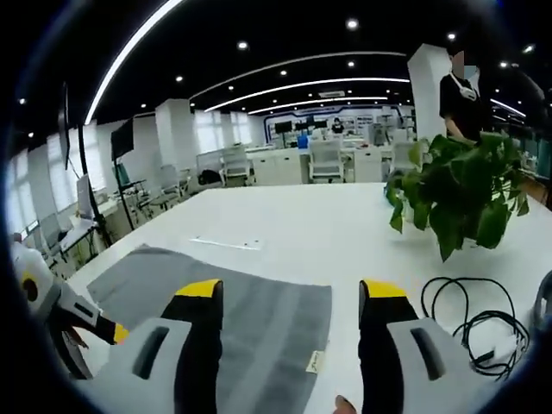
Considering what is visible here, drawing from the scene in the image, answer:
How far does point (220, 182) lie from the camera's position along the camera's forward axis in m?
2.672

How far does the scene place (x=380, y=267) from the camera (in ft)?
1.127

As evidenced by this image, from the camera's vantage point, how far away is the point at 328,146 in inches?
101.94

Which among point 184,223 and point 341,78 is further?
point 341,78

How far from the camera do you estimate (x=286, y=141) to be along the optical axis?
224.47 inches

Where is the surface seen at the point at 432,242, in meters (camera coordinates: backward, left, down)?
(-0.366, -0.396, 0.113)

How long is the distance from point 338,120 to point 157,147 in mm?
5540

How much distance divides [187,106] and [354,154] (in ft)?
14.585

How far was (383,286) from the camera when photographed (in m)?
0.085

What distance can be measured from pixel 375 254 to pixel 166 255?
0.613 meters

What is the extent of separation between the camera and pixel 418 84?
7.288 feet

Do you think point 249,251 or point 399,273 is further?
point 249,251

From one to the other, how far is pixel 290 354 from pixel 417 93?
4080 mm

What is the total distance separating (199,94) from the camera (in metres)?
3.912

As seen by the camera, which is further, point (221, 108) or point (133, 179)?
point (221, 108)

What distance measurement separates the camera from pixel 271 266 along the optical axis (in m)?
0.413

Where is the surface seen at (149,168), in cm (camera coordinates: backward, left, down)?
(-393.7, 372.1, -88.8)
